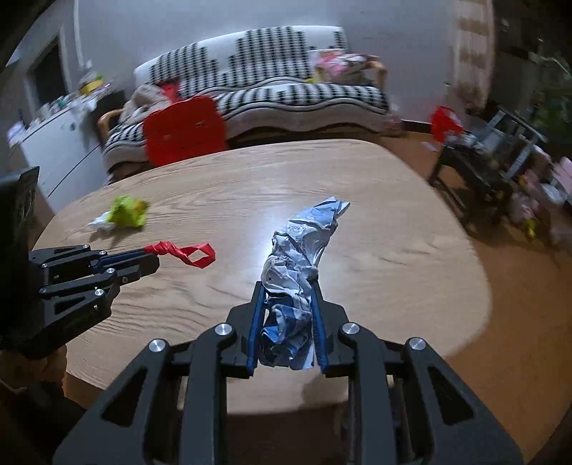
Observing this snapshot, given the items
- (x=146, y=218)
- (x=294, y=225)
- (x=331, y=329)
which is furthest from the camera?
(x=146, y=218)

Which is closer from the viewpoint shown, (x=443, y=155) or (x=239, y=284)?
(x=239, y=284)

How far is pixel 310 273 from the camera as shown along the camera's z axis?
0.120 metres

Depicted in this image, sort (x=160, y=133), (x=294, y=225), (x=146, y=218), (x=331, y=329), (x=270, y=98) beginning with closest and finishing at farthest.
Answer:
(x=331, y=329), (x=294, y=225), (x=146, y=218), (x=160, y=133), (x=270, y=98)

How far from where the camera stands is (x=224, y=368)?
0.063 m

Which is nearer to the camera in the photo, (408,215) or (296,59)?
(408,215)

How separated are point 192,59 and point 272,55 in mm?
565

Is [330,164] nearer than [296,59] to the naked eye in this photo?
Yes

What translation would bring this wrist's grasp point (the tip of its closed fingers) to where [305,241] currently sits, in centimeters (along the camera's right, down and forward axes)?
(1.0, -3.2, 0.3)

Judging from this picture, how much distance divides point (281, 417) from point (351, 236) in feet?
0.771

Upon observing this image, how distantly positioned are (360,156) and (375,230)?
0.750 ft

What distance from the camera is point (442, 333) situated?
7.09 inches

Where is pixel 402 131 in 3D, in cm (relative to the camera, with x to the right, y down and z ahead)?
(109.8, -98.8, 171.4)

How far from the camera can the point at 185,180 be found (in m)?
0.440

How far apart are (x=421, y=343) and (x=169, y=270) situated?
30.0 cm

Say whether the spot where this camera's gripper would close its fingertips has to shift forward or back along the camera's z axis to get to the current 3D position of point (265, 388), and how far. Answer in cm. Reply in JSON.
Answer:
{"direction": "forward", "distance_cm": 3.9}

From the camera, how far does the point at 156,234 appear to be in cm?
32.7

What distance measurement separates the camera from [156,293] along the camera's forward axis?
24.8 centimetres

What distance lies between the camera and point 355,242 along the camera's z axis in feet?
0.923

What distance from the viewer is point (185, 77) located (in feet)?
3.682

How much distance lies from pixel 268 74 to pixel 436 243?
1.438 m

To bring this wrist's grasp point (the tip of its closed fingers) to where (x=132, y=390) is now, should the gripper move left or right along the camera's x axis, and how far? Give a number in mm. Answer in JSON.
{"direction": "left", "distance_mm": 51}

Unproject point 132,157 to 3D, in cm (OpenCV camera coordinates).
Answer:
(-86.8, -43.3, 94.9)

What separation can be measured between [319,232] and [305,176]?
282 mm

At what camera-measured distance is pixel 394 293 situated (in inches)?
8.86

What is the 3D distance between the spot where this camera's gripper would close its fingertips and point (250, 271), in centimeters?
14.3

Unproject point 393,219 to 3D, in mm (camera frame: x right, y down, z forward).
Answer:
(161, -24, 306)
